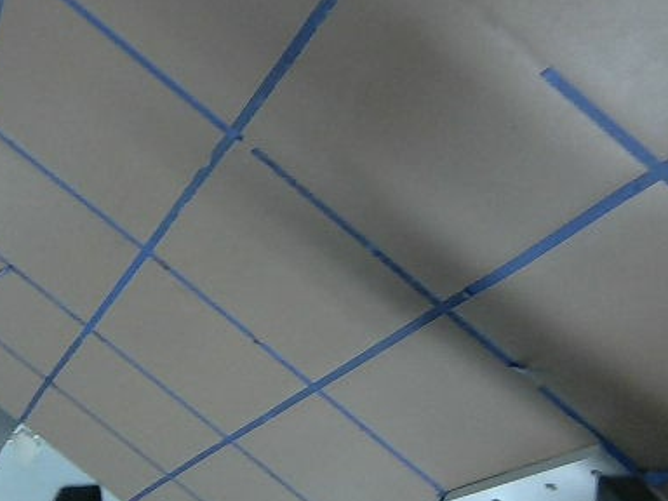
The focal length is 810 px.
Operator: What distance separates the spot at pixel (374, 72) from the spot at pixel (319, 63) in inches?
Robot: 1.8 inches
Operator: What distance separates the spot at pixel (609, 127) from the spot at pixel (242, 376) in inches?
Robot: 22.1 inches
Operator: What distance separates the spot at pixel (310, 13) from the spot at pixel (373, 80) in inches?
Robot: 2.6 inches
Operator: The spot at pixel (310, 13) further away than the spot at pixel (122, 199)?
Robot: No
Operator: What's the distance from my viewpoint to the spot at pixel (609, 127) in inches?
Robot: 21.0 inches
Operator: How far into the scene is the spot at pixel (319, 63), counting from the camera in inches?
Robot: 23.5 inches
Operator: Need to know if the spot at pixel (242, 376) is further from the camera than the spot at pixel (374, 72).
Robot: Yes
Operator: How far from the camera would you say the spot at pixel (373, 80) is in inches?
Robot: 23.1 inches
